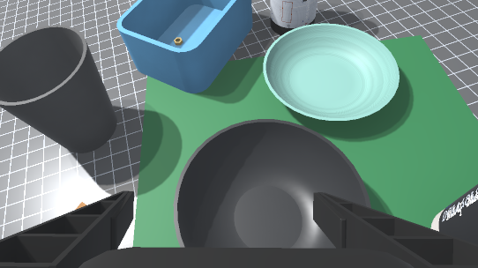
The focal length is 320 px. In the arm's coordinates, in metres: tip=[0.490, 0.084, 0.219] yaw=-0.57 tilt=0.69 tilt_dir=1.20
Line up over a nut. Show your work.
Nut: pixel (179, 41)
Going straight down, the gripper lands at: (240, 258)
Offset right in the picture ≈ -0.063 m
Offset up in the picture ≈ 0.250 m
Picture right, in the arm's axes = (cos(yaw), sin(yaw)) = (cos(-0.57), sin(-0.57)) = (0.842, -0.540)
Picture up, in the arm's axes = (-sin(yaw), cos(yaw)) = (0.540, 0.842)
Move = offset right × picture right + offset up × picture up = -0.063 × (0.842, -0.540) + 0.250 × (0.540, 0.842) = (0.082, 0.245) m
Goal = tip + move = (0.490, 0.084) + (0.082, 0.245) = (0.572, 0.329) m
Distance to move = √(0.082² + 0.245²) = 0.258 m
Lined up before the move (within 0.02 m)? 0.258 ≥ 0.02, so no
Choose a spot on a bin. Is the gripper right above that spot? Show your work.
Bin: pixel (186, 19)
Going straight down, the gripper lands at: (240, 258)
Offset right in the picture ≈ -0.057 m
Offset up in the picture ≈ 0.296 m
Picture right, in the arm's axes = (cos(yaw), sin(yaw)) = (cos(-0.57), sin(-0.57)) = (0.842, -0.540)
Picture up, in the arm's axes = (-sin(yaw), cos(yaw)) = (0.540, 0.842)
Move = offset right × picture right + offset up × picture up = -0.057 × (0.842, -0.540) + 0.296 × (0.540, 0.842) = (0.112, 0.280) m
Goal = tip + move = (0.490, 0.084) + (0.112, 0.280) = (0.602, 0.364) m
Distance to move = √(0.112² + 0.280²) = 0.302 m
Lined up (within 0.02 m)? 0.302 ≥ 0.02, so no
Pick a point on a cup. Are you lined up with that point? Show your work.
Cup: pixel (41, 70)
Going straight down, the gripper lands at: (240, 258)
Offset right in the picture ≈ -0.188 m
Offset up in the picture ≈ 0.163 m
Picture right, in the arm's axes = (cos(yaw), sin(yaw)) = (cos(-0.57), sin(-0.57)) = (0.842, -0.540)
Picture up, in the arm's axes = (-sin(yaw), cos(yaw)) = (0.540, 0.842)
Move = offset right × picture right + offset up × picture up = -0.188 × (0.842, -0.540) + 0.163 × (0.540, 0.842) = (-0.070, 0.239) m
Goal = tip + move = (0.490, 0.084) + (-0.070, 0.239) = (0.420, 0.323) m
Distance to move = √((-0.070)² + 0.239²) = 0.249 m
Lined up (within 0.02 m)? 0.249 ≥ 0.02, so no
